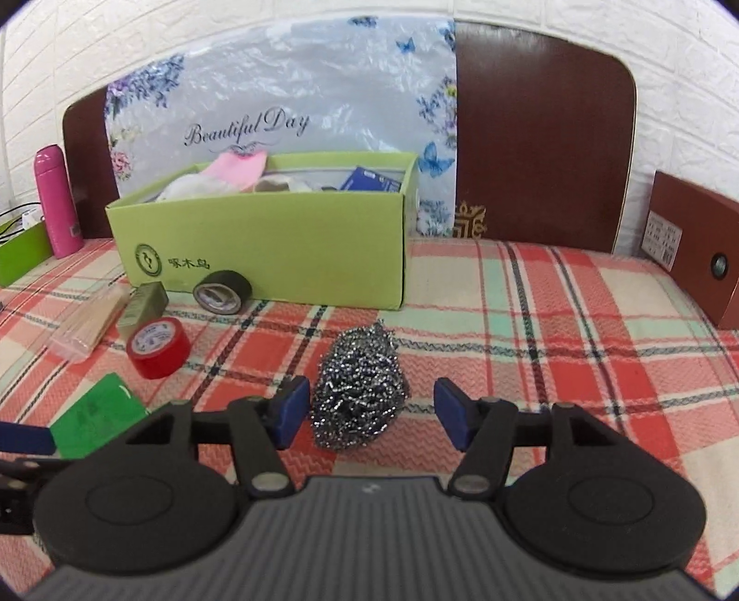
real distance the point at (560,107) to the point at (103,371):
484 mm
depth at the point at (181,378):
197 mm
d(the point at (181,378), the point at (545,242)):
385 mm
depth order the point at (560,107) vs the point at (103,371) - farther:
the point at (560,107)
